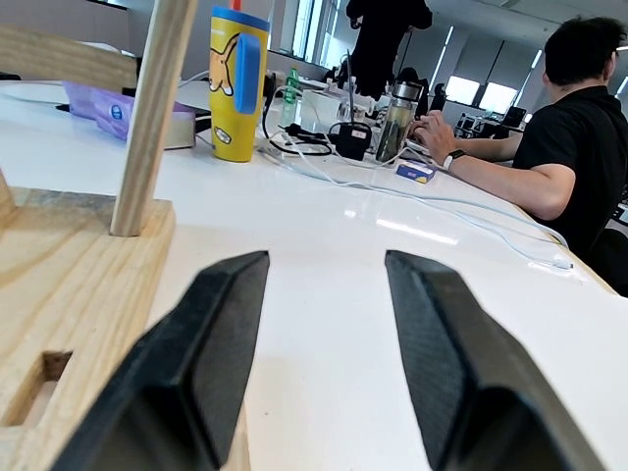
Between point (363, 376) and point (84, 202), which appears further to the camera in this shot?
point (84, 202)

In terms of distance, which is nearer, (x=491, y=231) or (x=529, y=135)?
(x=491, y=231)

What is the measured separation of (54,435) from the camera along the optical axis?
113 millimetres

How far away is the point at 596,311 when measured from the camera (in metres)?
0.35

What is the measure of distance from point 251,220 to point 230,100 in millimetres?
226

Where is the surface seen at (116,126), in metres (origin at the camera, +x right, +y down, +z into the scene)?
(-0.314, -0.192, 0.463)

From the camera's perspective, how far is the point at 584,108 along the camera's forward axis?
0.74 m

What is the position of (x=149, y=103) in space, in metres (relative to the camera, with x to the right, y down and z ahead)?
(-0.109, -0.094, 0.192)

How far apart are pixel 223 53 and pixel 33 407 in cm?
46.0

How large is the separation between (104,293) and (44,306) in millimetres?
27

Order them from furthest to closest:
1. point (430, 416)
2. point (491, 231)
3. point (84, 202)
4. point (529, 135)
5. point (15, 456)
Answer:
point (529, 135) → point (491, 231) → point (84, 202) → point (15, 456) → point (430, 416)

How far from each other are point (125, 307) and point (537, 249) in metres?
0.56

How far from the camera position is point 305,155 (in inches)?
25.96

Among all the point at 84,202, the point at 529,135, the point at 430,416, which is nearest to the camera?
the point at 430,416

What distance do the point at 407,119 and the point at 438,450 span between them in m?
0.74

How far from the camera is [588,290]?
1.301 feet

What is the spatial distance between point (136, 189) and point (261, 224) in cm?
15.1

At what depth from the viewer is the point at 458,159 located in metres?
0.81

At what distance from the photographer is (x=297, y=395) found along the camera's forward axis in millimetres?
177

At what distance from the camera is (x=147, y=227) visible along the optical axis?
238mm

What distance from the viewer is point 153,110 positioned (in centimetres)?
19.4

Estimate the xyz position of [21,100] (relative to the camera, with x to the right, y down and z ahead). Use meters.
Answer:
(-0.557, -0.280, 0.546)

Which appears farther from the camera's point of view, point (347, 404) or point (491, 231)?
point (491, 231)
